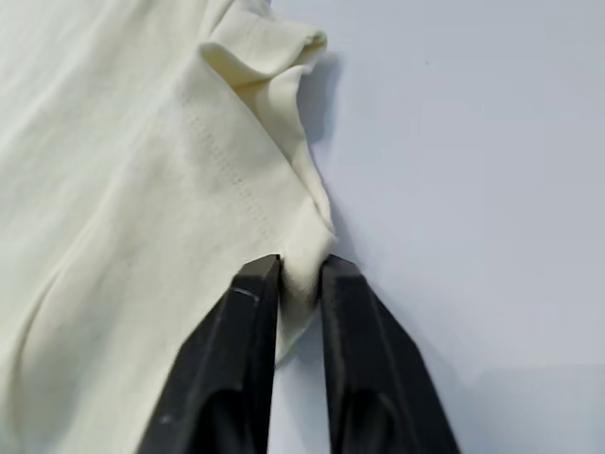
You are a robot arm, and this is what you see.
[request] With point [247, 282] as zero, what's the depth of point [125, 261]?
[reply] Point [125, 261] is farther by 3.1 cm.
[request] distance from camera to point [282, 107]?
[reply] Close to 10.8 cm.
[request] Using depth, how far is point [44, 270] from point [204, 171]?
[reply] Somewhere around 7.4 cm.
[request] Point [44, 270] and point [435, 255]: which is further from the camera?
[reply] Probably point [44, 270].
[request] Please compute the straight-line distance between point [125, 261] and point [389, 263].
[reply] Somewhere around 9.4 cm.
